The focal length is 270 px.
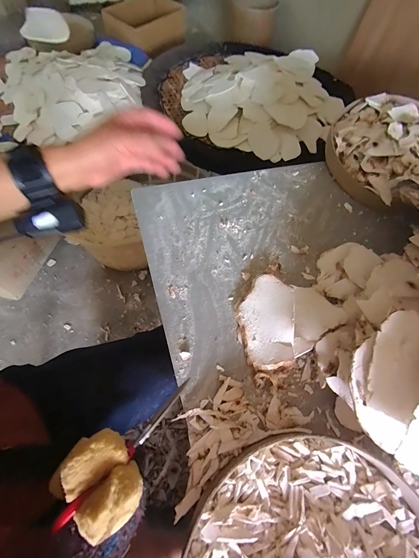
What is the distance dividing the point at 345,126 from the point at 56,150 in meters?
0.612

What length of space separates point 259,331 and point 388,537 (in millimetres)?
278

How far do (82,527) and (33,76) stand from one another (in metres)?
1.308

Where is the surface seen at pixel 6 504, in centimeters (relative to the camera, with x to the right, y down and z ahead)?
(-19.9, 22.1, 26.2)

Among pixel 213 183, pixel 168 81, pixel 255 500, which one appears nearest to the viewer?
pixel 255 500

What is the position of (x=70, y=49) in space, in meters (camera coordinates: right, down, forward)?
(-0.638, -1.058, 1.234)

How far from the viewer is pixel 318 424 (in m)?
0.379

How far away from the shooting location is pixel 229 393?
0.382m

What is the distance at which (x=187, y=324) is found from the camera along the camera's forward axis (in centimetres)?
42.5

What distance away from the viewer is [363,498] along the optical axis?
32.6 cm

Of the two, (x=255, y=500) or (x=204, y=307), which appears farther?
(x=204, y=307)

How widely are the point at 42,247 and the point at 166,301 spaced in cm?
85.9

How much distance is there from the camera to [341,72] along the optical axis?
4.509 ft

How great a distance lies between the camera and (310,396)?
39.6 centimetres

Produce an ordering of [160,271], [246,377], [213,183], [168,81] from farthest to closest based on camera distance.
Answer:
[168,81] > [213,183] > [160,271] > [246,377]

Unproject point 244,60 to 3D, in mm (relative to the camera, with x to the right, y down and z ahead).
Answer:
(158, -993, 1217)

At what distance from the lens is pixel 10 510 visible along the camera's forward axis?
26.4 cm

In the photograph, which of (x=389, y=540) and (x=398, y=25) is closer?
(x=389, y=540)

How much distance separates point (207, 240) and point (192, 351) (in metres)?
0.203

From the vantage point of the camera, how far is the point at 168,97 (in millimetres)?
1114

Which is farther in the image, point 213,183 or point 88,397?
point 213,183

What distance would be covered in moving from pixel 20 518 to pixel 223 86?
1.248 metres

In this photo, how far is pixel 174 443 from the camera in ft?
2.175
